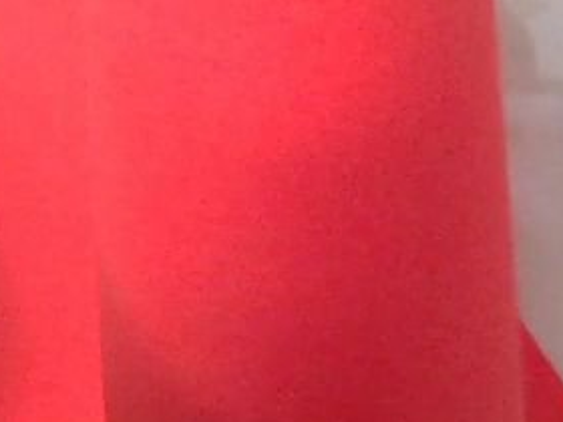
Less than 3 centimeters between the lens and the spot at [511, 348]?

no

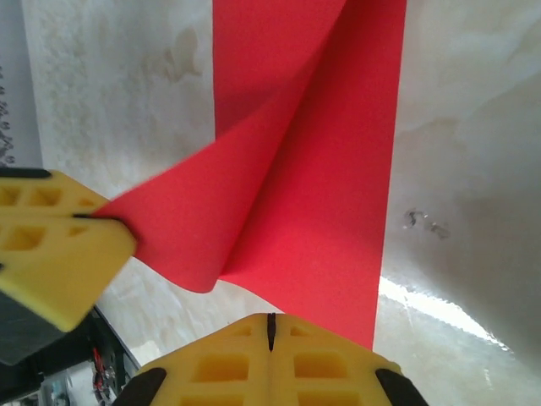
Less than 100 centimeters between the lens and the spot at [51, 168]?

yes

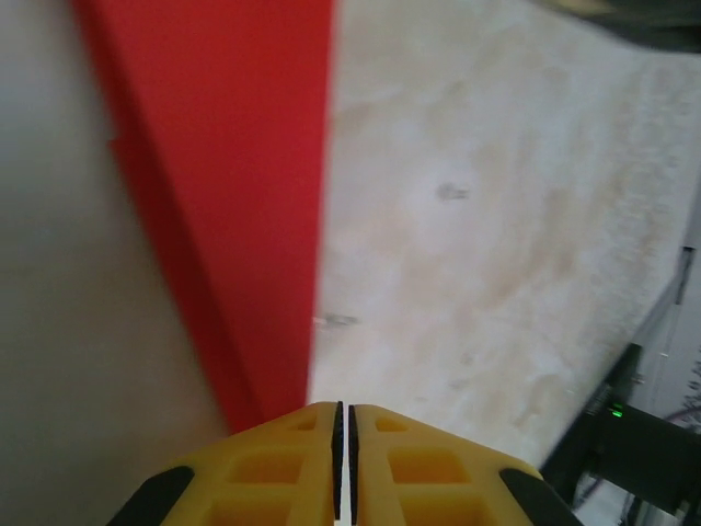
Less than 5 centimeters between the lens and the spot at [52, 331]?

no

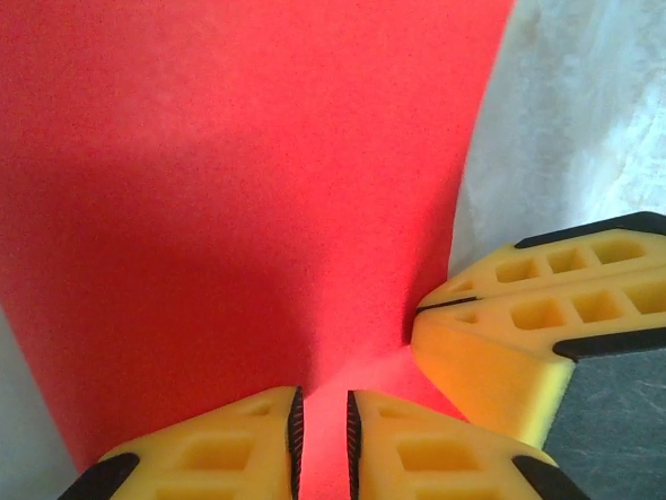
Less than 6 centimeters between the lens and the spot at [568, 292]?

no

